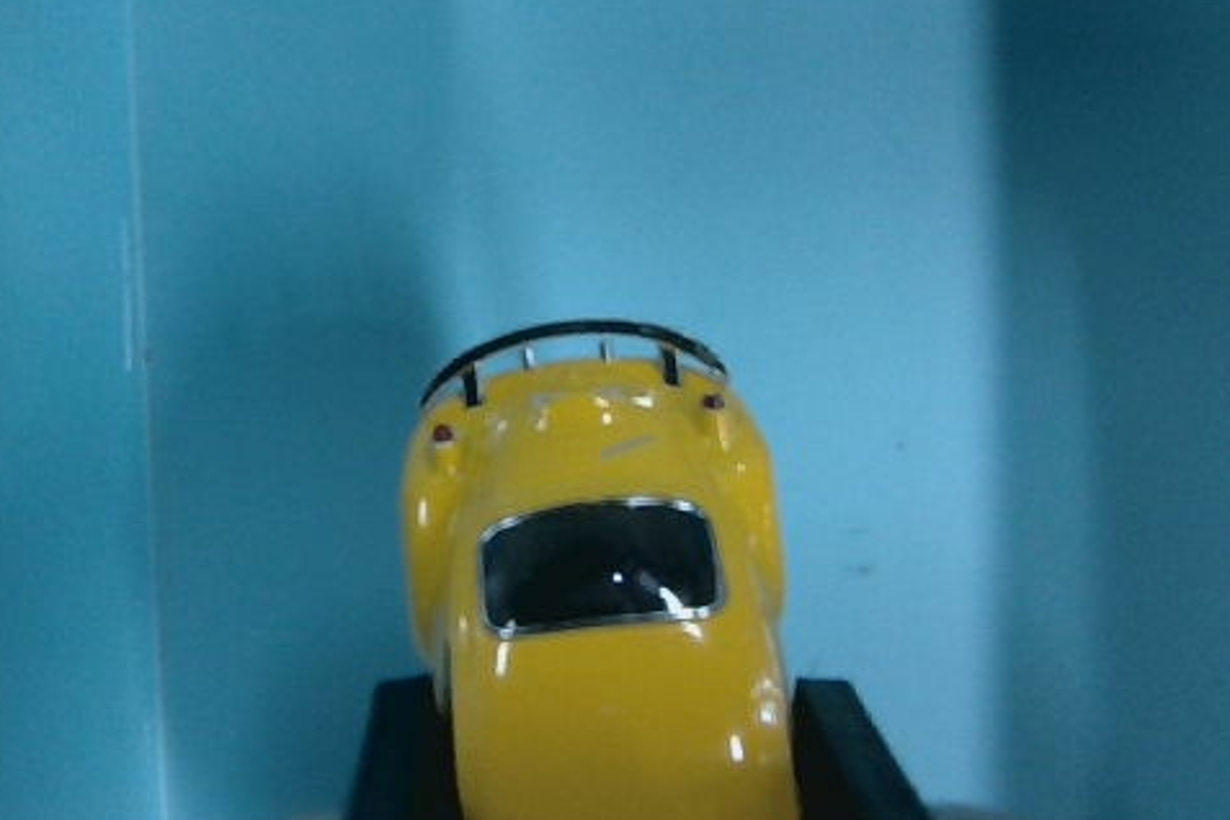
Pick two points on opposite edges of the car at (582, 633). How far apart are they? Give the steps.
Physical span ≈ 4.4 cm
Edges: (415, 644), (778, 622)
Span in the image = √((778 - 415)² + (644 - 622)²) = 364 px
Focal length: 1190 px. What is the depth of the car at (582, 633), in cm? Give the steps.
Distance = focal length × physical span / span in the image = 1190 × 4.4 / 364 = 14.4 cm
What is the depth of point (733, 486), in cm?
14.3
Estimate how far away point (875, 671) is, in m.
0.221
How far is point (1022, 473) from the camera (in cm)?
21.8
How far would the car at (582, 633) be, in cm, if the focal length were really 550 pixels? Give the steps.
Distance = focal length × physical span / span in the image = 550 × 4.4 / 364 = 6.6 cm
